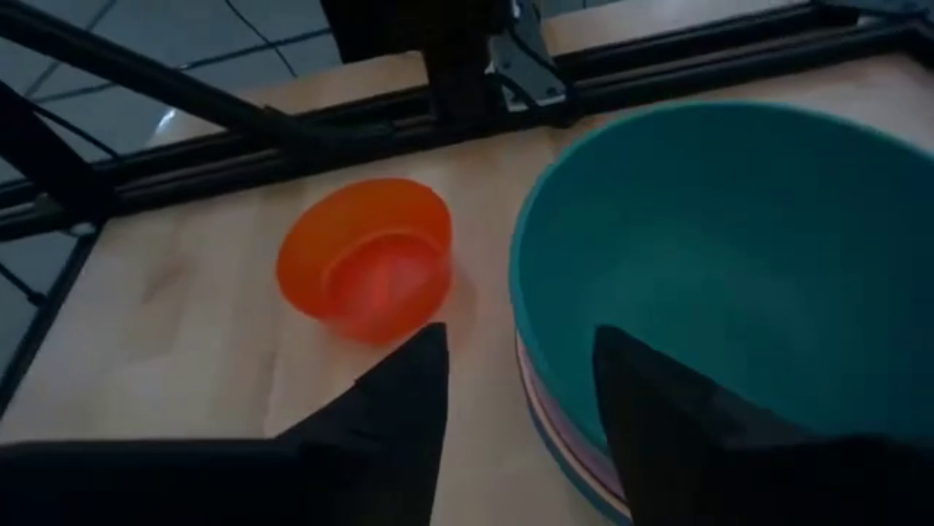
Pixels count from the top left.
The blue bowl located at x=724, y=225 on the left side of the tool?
no
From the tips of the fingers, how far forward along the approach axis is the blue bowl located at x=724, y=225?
~10.3 centimetres
